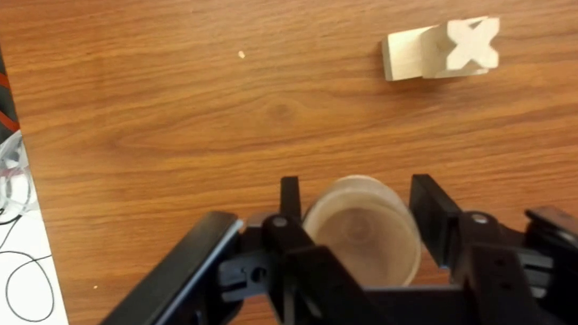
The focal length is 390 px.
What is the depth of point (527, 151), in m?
0.281
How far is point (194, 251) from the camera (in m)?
0.107
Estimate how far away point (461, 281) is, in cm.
10.8
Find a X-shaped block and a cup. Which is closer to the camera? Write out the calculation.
X-shaped block: pixel (472, 45), depth ≈ 20.9 cm
Cup: pixel (363, 239), depth ≈ 15.6 cm
Compare the depths: 15.6 < 20.9
Closer to the camera: cup
